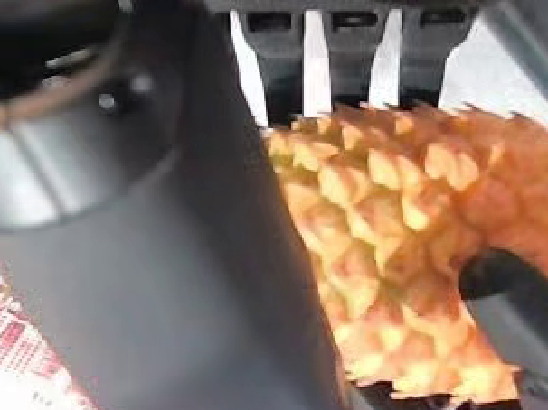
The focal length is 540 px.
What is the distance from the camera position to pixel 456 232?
0.144m

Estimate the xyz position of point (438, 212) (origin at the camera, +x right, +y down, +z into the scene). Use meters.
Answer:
(0.043, 0.002, 0.142)

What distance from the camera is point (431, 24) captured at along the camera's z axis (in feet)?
0.394

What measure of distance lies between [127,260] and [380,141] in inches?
4.04

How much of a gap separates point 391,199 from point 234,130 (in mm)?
87

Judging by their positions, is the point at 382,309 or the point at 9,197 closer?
the point at 9,197

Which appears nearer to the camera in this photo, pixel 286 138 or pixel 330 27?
pixel 330 27

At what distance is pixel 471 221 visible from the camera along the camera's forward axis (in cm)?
14.5

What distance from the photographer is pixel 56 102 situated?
5.2 centimetres

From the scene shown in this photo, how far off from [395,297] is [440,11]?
0.072 meters

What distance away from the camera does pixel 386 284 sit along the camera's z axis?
14.2 cm

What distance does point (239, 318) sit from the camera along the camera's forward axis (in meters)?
0.071

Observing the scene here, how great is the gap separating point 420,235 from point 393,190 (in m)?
0.014

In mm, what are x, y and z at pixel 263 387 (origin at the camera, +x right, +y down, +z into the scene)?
(-2, 25, 77)

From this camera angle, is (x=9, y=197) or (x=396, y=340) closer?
(x=9, y=197)

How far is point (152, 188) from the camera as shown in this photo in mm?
58

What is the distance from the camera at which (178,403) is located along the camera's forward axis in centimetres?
7.3

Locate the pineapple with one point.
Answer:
(449, 235)
